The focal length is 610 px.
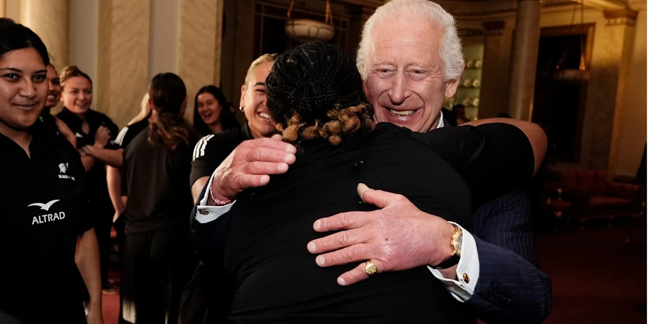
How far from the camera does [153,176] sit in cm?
352

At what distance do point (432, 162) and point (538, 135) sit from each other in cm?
41

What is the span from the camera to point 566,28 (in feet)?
44.5

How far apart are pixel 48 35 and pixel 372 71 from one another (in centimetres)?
452

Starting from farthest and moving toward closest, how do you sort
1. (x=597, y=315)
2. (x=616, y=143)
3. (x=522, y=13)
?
(x=616, y=143) > (x=522, y=13) > (x=597, y=315)

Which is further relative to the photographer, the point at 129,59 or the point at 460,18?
the point at 460,18

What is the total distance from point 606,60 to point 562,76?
1.67m

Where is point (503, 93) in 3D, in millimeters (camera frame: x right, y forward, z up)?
(4280, 14516, 1642)

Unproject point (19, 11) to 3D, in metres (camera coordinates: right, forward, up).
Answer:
(-2.82, 5.61, 1.39)

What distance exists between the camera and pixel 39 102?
6.64 ft

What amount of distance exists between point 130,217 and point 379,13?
239cm

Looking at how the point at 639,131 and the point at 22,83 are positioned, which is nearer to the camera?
the point at 22,83

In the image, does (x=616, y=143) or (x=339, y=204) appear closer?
(x=339, y=204)

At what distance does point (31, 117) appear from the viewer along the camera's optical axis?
197 cm

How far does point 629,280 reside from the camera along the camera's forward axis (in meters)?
6.81

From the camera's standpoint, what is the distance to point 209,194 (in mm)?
1449

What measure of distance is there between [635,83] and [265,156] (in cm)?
1350

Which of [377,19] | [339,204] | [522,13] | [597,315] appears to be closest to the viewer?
[339,204]

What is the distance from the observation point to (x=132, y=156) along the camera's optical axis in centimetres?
365

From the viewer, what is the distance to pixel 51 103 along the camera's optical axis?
417 centimetres

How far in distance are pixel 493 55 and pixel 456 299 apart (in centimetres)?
1399

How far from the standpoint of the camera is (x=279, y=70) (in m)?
1.29

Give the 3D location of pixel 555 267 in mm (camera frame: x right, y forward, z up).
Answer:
(2740, 7215, -1253)
